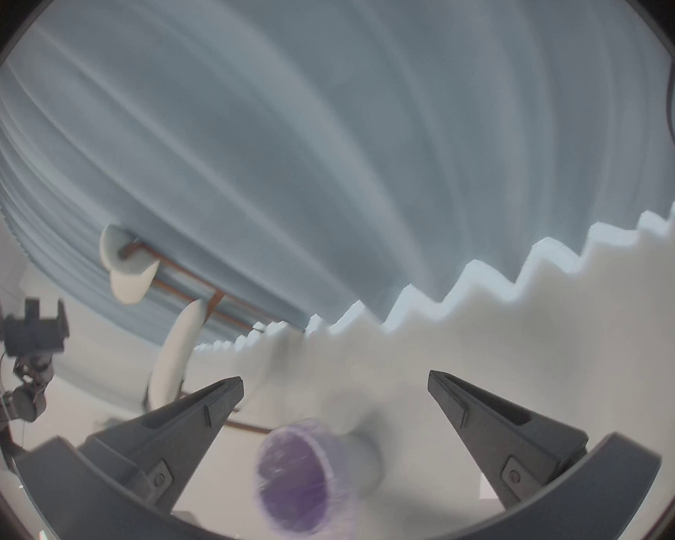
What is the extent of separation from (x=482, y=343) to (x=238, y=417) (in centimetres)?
106.3

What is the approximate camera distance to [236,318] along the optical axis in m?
0.92

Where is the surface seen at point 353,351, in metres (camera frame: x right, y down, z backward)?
(0.052, 0.268, -0.630)

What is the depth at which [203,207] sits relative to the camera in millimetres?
391

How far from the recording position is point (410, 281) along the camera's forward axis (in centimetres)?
54.0

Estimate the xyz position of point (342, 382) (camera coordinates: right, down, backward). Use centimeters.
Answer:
(1.4, 35.6, -58.8)

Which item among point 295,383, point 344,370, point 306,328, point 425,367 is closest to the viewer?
point 425,367

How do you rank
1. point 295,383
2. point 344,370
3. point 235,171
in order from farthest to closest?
point 295,383
point 344,370
point 235,171

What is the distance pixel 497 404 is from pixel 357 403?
0.58 meters

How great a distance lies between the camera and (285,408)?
2.147 ft

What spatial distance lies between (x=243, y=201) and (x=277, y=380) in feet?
2.45

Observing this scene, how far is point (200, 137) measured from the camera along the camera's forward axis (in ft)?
0.76

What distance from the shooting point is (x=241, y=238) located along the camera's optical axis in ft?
1.51

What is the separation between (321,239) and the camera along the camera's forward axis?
39.4 cm

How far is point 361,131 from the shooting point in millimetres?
226

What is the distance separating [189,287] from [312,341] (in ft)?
1.87

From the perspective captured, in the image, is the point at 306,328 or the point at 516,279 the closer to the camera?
the point at 516,279

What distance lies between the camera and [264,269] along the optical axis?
51.8cm

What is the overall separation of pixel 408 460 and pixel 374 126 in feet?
2.17

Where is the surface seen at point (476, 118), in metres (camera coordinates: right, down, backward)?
(0.176, -0.196, -0.189)

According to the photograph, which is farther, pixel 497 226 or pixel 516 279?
pixel 516 279

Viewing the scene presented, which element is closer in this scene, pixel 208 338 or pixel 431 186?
pixel 431 186

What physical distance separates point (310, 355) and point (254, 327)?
424mm
